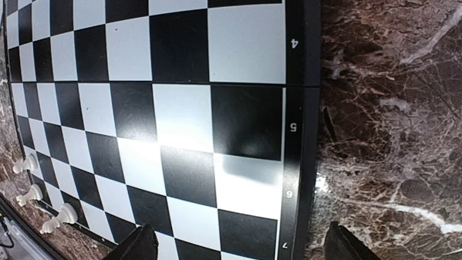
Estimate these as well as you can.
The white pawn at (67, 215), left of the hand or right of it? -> left
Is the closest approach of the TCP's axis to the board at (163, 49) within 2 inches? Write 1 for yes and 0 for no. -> 0
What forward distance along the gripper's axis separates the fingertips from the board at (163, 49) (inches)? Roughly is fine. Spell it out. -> two inches
